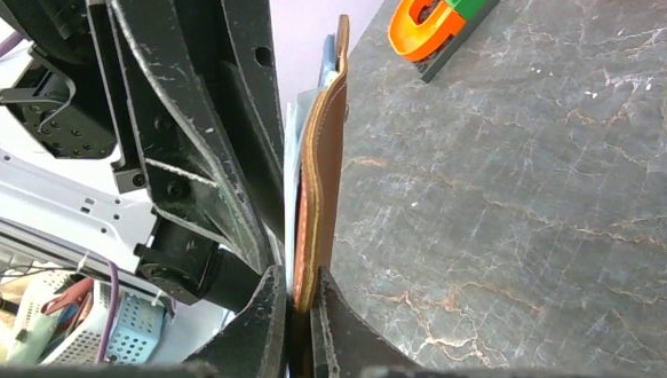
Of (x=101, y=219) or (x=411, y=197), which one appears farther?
(x=101, y=219)

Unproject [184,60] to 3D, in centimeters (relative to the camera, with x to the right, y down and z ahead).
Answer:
(-5.5, -4.7, 18.3)

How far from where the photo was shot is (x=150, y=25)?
0.592 feet

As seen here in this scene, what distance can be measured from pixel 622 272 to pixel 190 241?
0.393 m

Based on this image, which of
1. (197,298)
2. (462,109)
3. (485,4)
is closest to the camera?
(462,109)

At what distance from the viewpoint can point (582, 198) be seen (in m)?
0.276

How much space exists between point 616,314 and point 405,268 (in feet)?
0.536

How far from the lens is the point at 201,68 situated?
19.6cm

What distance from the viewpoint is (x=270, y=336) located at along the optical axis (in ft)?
0.290

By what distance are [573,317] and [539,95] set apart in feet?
0.530

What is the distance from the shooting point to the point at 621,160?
0.267 metres

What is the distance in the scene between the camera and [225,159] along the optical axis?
0.174 meters

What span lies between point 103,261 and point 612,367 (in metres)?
0.808

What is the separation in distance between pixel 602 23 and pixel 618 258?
6.54 inches

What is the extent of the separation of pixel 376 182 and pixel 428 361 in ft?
0.666

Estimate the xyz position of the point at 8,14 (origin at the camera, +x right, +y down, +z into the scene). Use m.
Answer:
(-0.159, -0.085, 0.236)

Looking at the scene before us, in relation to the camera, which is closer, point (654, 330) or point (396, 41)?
point (654, 330)

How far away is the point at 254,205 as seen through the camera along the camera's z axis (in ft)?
0.562

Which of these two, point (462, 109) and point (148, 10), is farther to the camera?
point (462, 109)

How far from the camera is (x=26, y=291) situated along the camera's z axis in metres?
0.982

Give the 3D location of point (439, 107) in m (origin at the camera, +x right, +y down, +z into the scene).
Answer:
(0.093, -0.071, 0.447)

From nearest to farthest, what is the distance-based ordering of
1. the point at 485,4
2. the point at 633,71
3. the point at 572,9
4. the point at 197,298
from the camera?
the point at 633,71, the point at 572,9, the point at 485,4, the point at 197,298

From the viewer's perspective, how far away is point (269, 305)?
0.107 meters
